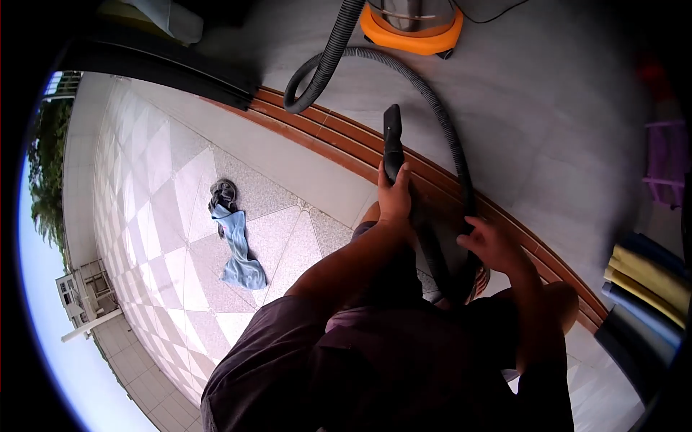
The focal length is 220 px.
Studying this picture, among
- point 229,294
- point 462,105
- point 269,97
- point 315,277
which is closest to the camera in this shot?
point 315,277

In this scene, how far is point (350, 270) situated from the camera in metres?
0.378

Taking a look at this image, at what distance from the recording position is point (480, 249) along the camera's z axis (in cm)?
37.1

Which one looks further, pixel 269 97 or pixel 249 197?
pixel 249 197

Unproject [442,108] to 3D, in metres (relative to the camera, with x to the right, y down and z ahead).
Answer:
(0.259, -0.371, 0.598)

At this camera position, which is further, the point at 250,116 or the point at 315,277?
the point at 250,116

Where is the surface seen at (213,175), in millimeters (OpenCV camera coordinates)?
(-684, -233, 854)

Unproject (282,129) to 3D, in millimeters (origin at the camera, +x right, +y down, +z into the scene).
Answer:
(-288, -359, 736)

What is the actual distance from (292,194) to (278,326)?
610 mm

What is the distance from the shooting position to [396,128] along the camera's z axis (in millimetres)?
530

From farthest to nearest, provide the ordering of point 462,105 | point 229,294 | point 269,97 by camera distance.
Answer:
1. point 229,294
2. point 269,97
3. point 462,105

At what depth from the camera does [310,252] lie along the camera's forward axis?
0.805 m

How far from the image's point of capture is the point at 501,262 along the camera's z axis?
13.03 inches

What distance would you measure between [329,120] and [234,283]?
31.94 inches

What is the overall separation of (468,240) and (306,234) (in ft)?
1.874

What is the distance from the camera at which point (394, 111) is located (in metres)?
0.570

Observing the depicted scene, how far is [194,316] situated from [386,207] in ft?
5.021

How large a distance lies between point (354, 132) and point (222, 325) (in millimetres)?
1254

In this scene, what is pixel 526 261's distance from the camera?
0.311 m

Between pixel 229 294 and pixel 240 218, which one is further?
pixel 229 294

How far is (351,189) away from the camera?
73.4 centimetres

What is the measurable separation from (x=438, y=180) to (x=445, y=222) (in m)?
0.126

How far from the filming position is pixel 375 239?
1.313 ft
